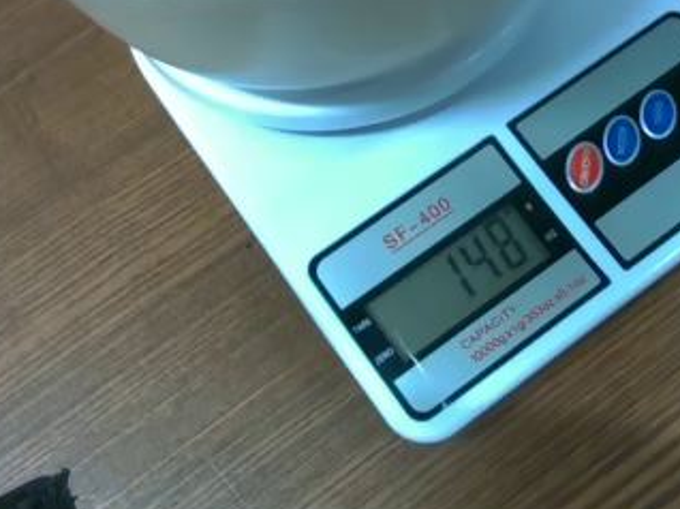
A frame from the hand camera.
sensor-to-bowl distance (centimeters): 14.5
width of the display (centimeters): 2.0
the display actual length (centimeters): 5.1
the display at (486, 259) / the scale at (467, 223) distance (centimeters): 1.2
